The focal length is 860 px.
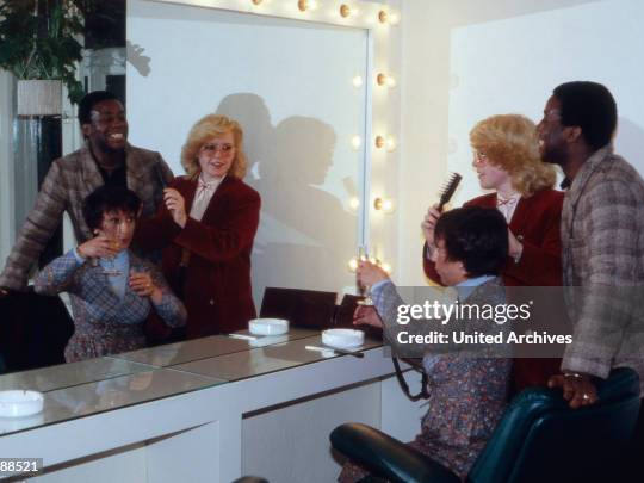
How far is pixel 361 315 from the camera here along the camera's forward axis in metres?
2.41

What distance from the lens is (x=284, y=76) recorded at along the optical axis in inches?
114

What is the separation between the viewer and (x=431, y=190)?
11.9 ft

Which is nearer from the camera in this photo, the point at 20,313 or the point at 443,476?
the point at 443,476

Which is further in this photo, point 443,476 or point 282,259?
point 282,259

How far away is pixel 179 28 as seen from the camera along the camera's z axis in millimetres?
2539

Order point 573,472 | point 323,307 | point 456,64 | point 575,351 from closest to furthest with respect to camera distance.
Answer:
point 573,472 < point 575,351 < point 323,307 < point 456,64

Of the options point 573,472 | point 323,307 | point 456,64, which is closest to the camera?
point 573,472

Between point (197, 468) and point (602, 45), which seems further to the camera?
point (602, 45)

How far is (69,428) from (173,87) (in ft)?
3.80

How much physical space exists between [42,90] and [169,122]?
40 centimetres

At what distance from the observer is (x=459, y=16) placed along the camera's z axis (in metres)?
3.52

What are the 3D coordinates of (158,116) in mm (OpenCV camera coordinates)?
(-461, -352, 2423)

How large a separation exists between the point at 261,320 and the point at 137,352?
413 mm

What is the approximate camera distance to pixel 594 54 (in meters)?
3.09

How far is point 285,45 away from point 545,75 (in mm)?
1012

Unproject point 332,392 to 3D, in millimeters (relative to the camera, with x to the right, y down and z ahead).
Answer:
(31, 471, 2684)

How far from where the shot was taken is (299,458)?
8.64ft

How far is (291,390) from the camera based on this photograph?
2.14 meters

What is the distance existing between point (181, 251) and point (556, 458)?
1.34 m

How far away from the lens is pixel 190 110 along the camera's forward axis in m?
2.51

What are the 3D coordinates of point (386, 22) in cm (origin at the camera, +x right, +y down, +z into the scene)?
(26, -87, 344)

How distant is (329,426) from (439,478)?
3.70ft
